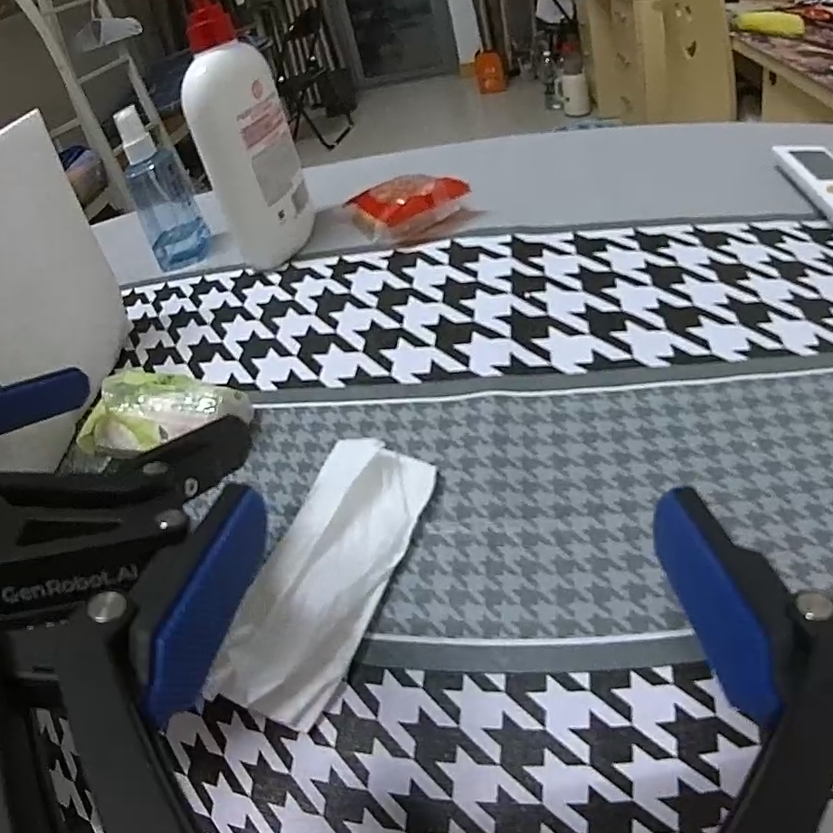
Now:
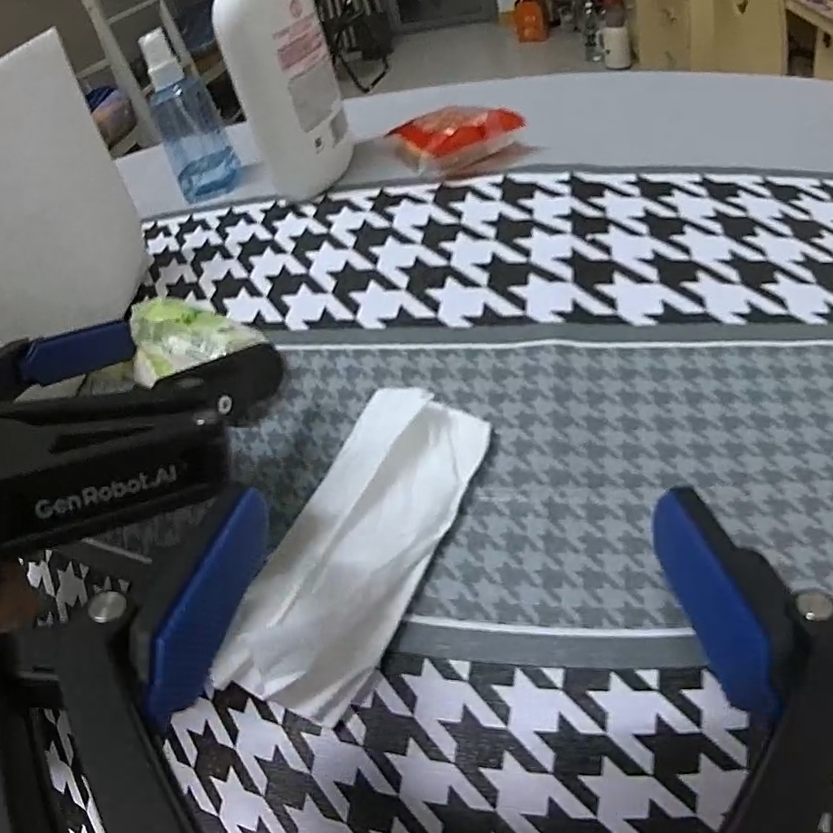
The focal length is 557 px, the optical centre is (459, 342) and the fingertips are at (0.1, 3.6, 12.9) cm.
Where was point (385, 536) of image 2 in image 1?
[347, 564]
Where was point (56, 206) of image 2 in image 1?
[42, 277]
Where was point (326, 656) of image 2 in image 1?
[299, 668]
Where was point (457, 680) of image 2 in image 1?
[413, 687]
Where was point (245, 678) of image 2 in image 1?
[230, 690]
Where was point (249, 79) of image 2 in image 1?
[215, 156]
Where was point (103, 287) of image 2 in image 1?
[88, 351]
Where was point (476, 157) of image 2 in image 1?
[425, 224]
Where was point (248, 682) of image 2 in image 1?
[233, 693]
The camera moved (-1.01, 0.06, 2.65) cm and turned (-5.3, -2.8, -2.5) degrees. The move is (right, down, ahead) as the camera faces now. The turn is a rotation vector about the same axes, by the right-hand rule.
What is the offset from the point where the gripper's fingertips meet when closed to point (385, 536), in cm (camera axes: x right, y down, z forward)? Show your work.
Match in image 1: (347, 564)
Lens distortion: too large to triangulate
Estimated depth ~ 14.5 cm
Right of the camera ~ -2.0 cm
Down from the camera ~ 5.3 cm
Offset = (right, down, depth) - fingertips = (-2.0, 5.3, 14.5) - (0.1, 3.6, 12.9) = (-2.1, 1.7, 1.6) cm
Between the fingers? no
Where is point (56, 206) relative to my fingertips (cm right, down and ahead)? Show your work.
Match in image 1: (42, 277)
Lens distortion: too large to triangulate
Estimated depth ~ 21.5 cm
Right of the camera ~ -19.8 cm
Down from the camera ~ -6.7 cm
Offset = (right, down, depth) - fingertips = (-19.8, -6.7, 21.5) - (0.1, 3.6, 12.9) = (-19.9, -10.3, 8.6) cm
Between the fingers? no
